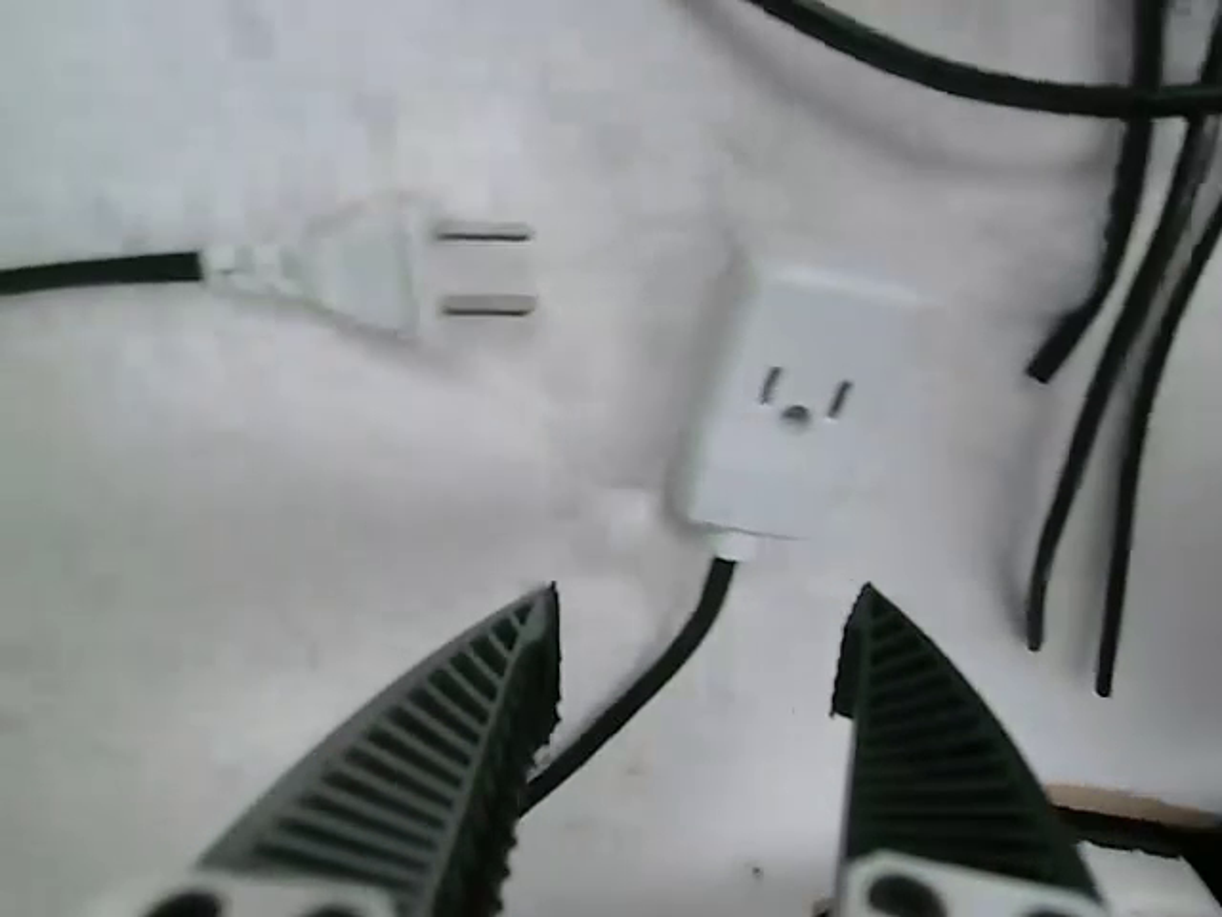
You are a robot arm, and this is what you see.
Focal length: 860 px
Input: Sorting the white outlet block at (799, 392) and the white two-prong plug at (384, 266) by pixel x in ascending order, which comes first, the white outlet block at (799, 392) or the white two-prong plug?
Output: The white two-prong plug.
Input: If my eyes are on the white outlet block at (799, 392) and I'm where the camera is, should I glance left or right to spot the white two-prong plug?
Output: Left.
